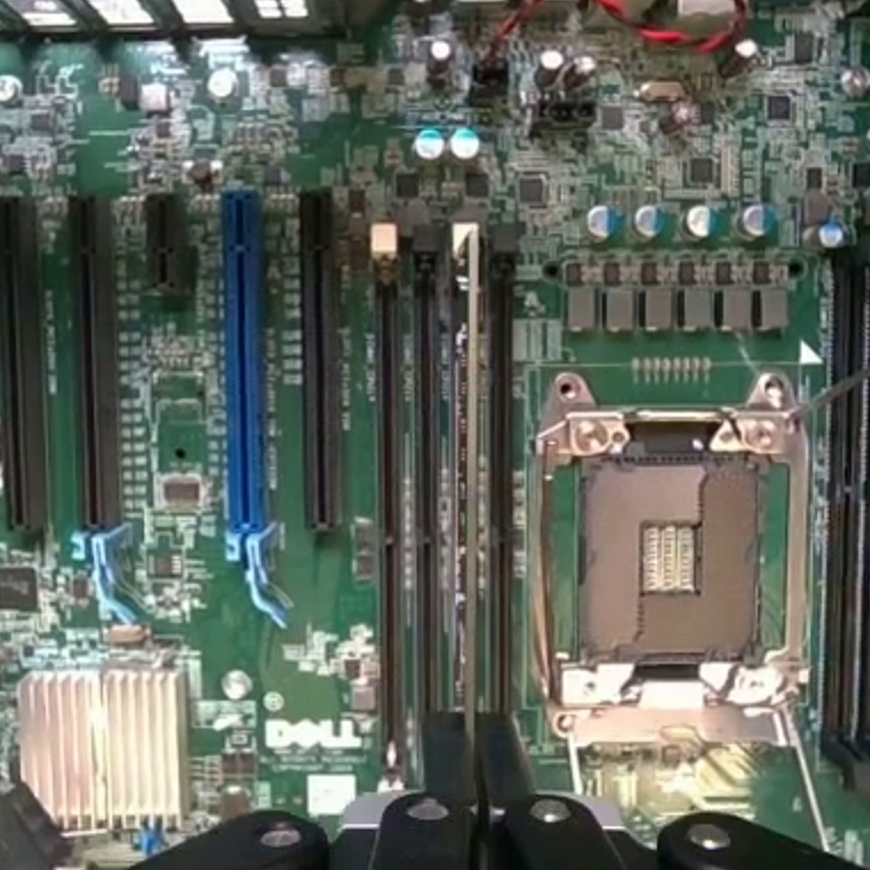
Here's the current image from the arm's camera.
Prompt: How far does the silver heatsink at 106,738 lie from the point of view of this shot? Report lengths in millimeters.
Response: 246 millimeters.

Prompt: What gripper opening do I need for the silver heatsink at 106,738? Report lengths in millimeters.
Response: 46 millimeters.

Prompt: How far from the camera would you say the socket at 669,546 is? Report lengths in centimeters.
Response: 25.1 centimeters.

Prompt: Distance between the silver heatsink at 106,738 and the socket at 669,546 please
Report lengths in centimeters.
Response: 16.4 centimeters.

